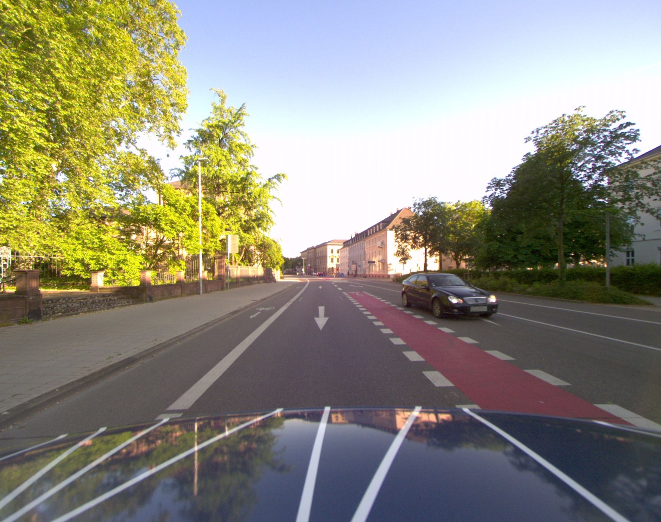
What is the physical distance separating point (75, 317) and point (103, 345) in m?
4.27

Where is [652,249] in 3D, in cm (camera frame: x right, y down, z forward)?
(3355, -115, 2846)

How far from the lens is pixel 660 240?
27.8 metres

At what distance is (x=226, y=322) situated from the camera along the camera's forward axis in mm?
8968

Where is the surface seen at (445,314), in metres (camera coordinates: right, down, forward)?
(3.63, 1.69, 8.44)

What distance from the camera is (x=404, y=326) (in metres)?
7.88

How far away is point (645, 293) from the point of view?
56.5ft

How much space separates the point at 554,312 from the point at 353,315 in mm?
7691

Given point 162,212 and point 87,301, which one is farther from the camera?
point 162,212

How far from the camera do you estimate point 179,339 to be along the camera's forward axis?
6.54 m

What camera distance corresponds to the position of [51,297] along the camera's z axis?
10875 mm

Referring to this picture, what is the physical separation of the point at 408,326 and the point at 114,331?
8.17 metres

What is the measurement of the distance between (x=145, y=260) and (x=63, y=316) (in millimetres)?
8323

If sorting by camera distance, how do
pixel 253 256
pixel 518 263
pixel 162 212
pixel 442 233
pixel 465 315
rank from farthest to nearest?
pixel 253 256, pixel 442 233, pixel 518 263, pixel 162 212, pixel 465 315

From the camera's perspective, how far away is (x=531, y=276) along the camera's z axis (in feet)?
76.3

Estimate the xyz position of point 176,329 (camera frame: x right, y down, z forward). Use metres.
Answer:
(-4.37, 1.95, 7.46)

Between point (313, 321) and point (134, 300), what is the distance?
29.6ft

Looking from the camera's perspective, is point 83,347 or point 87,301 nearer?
point 83,347

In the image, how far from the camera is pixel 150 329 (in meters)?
7.44

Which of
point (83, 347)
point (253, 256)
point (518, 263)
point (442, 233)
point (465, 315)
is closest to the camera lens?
point (83, 347)

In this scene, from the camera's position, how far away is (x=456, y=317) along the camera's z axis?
8941 millimetres

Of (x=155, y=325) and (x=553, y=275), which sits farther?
(x=553, y=275)

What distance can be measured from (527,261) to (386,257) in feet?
117
